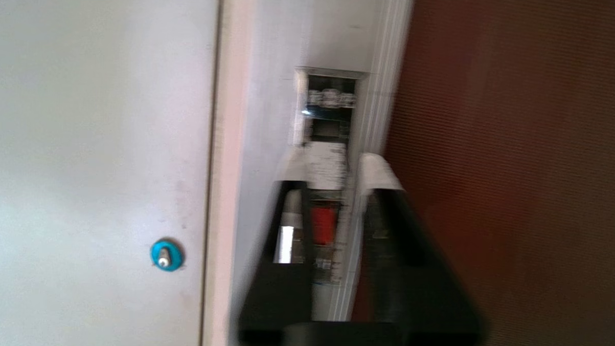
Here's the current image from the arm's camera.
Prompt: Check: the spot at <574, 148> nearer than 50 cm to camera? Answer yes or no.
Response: Yes

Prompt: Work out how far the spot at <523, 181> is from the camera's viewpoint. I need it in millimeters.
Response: Looks like 217 mm.

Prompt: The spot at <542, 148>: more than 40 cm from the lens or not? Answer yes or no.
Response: No

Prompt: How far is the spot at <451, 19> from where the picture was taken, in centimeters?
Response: I'd say 19.6 cm.

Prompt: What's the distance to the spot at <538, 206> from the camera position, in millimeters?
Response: Roughly 218 mm.

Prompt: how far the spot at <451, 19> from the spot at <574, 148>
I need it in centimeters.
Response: I'd say 11.5 cm.

